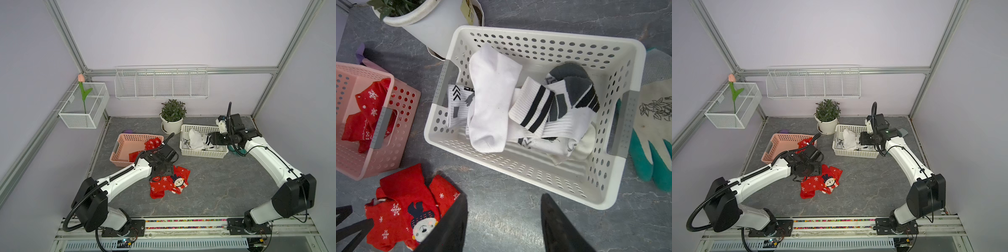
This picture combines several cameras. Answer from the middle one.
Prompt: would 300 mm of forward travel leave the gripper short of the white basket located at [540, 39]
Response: no

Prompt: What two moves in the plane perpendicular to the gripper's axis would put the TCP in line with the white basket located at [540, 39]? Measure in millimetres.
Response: right: 57 mm, up: 98 mm

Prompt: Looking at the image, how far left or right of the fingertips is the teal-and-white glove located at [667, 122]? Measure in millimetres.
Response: right: 240 mm

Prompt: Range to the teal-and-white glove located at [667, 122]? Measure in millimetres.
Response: 207 mm

